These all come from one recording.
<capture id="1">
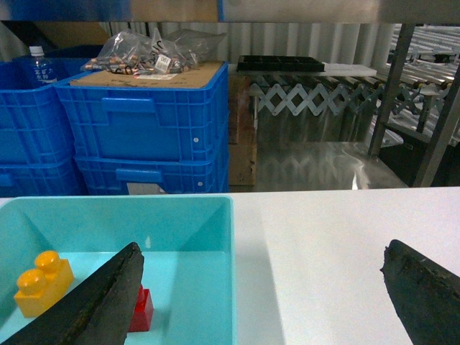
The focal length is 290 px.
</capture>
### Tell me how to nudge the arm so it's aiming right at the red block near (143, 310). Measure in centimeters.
left by 11.2 cm, down by 21.9 cm

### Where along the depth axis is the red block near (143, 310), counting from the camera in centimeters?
around 32.4 cm

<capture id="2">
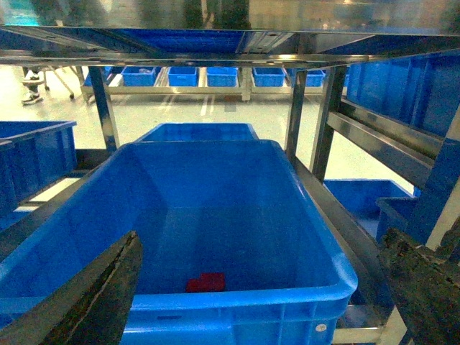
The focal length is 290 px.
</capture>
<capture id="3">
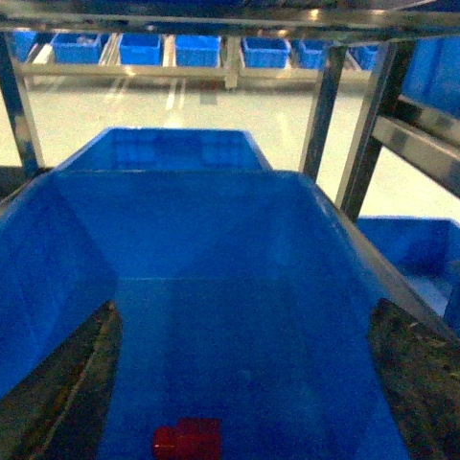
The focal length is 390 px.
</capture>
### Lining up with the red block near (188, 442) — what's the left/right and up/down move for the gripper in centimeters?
left by 2.3 cm, down by 22.5 cm

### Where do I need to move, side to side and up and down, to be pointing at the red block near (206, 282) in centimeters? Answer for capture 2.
left by 5.4 cm, down by 28.3 cm

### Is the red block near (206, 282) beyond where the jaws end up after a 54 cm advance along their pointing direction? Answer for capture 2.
nope

